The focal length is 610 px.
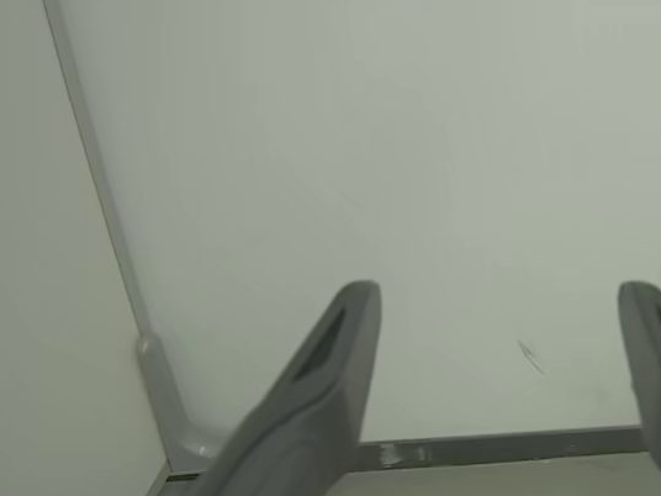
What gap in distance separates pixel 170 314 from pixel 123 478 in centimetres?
19.1

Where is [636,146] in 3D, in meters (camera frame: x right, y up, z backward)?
(0.344, 0.116, -0.635)

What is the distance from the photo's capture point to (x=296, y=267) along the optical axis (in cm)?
78.9

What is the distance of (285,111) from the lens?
714 millimetres

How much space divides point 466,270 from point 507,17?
12.04 inches

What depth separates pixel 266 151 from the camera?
2.417 ft

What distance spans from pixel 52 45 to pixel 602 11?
22.60 inches

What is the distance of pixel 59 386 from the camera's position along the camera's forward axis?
0.698 metres

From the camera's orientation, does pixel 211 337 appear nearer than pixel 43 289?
No

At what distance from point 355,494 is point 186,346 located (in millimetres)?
295

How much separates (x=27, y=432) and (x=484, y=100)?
54.5 cm

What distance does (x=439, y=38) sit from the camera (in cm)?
64.2

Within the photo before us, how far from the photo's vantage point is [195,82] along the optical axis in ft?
2.372

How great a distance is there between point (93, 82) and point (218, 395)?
1.367 ft

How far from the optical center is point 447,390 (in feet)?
2.704

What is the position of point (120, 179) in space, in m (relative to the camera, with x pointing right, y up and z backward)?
(-0.233, 0.080, -0.787)

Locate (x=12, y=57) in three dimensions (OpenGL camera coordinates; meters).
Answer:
(-0.292, 0.181, -0.660)

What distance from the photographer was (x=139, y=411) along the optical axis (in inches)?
32.38

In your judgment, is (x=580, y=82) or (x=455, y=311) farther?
(x=455, y=311)

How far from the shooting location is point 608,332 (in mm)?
740
